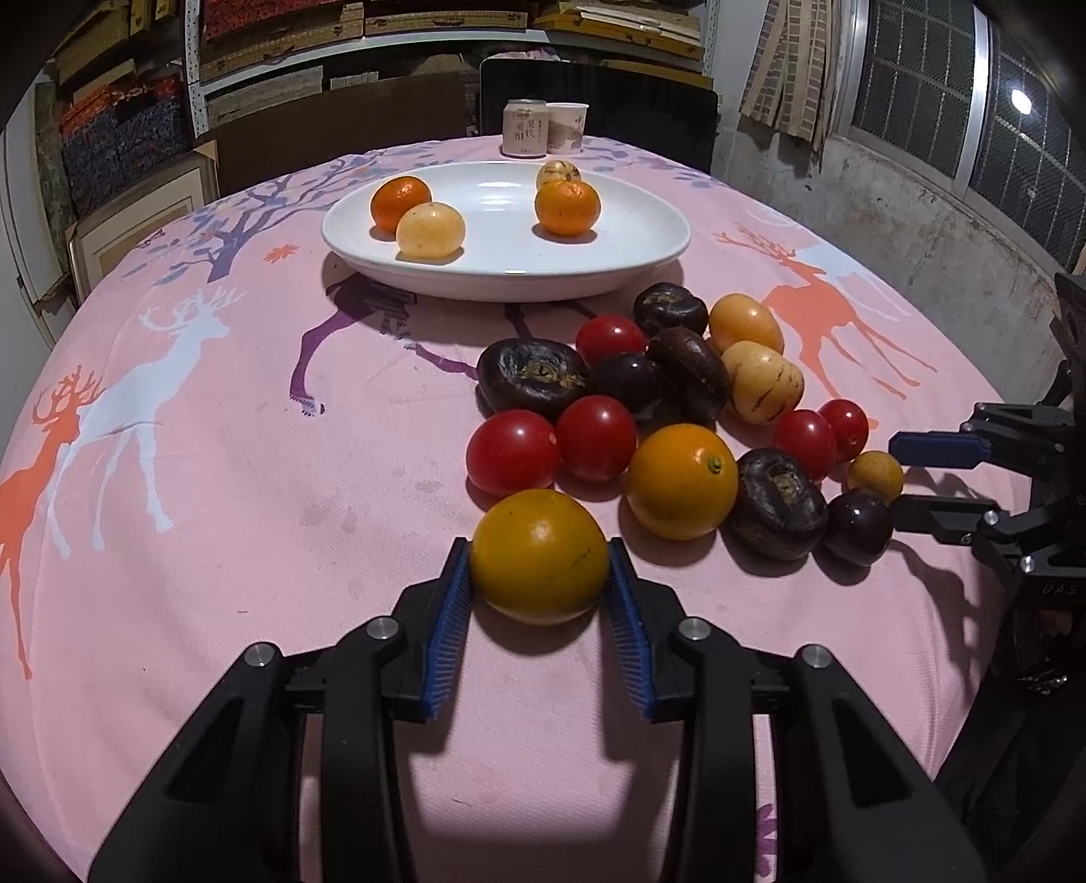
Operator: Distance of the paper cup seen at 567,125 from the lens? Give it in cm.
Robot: 48.2cm.
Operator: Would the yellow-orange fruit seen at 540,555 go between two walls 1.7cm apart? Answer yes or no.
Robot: No.
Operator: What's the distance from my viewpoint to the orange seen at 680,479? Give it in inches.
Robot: 4.5in.
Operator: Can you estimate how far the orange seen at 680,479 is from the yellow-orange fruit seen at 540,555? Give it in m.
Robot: 0.047m.
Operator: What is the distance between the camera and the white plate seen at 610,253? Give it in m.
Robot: 0.265m.
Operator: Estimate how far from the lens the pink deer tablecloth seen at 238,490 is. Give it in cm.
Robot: 13.4cm.
